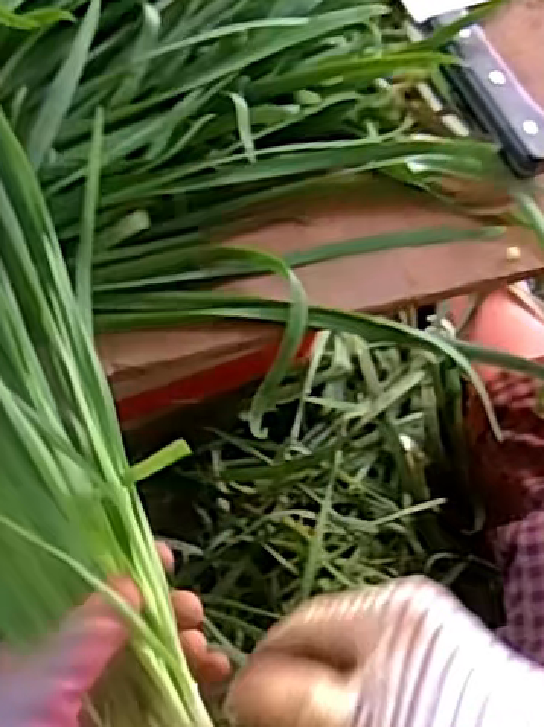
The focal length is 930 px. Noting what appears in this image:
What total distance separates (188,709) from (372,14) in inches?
14.13

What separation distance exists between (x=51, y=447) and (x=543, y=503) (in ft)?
1.036

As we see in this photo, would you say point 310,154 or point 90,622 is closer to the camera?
point 90,622

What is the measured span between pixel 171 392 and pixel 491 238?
0.306 m

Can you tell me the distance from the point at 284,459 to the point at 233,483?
0.134 feet

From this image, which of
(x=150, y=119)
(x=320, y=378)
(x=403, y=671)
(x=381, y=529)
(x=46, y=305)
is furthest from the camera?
(x=320, y=378)

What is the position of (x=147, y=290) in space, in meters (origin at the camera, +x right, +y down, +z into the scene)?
(-0.061, -0.034, 0.457)

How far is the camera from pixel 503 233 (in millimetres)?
489

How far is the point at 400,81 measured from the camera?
513 millimetres

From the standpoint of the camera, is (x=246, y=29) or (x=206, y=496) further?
(x=206, y=496)

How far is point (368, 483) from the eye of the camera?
66.0 centimetres

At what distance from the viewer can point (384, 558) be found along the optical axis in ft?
2.076

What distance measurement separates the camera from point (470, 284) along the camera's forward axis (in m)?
0.477

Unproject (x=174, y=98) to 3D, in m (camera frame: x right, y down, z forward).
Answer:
(-0.048, -0.124, 0.463)

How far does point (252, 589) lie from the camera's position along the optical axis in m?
0.616

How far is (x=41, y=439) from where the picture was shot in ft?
1.211

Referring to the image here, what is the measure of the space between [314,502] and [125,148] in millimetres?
287

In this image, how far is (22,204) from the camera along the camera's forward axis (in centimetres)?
41.1

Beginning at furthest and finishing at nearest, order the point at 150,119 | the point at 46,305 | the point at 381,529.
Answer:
the point at 381,529 → the point at 150,119 → the point at 46,305

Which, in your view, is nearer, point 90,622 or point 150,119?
point 90,622

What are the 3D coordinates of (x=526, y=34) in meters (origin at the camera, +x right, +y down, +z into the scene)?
(0.137, -0.176, 0.549)

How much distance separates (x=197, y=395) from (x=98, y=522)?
1.147 ft

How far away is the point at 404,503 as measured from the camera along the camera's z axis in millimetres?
657
